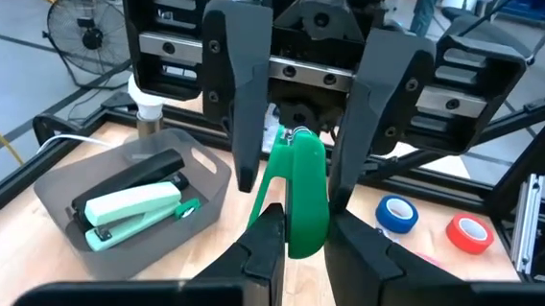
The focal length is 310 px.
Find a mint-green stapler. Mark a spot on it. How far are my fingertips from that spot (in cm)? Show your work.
Where the fingertips would meet: pixel (301, 214), depth ≈ 11.0 cm
Mint-green stapler: pixel (124, 212), depth ≈ 36.5 cm
Forward = object depth − fingertip depth = 36.5 − 11.0 = 25.5 cm
Right of the fingertips ≈ -18.6 cm
Down from the fingertips ≈ 4.3 cm
Straight-line distance = √(forward² + right² + down²) = √(25.5² + (-18.6)² + 4.3²) = 31.9 cm
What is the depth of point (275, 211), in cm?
9.9
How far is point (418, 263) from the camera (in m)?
0.07
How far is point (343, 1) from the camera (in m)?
0.14
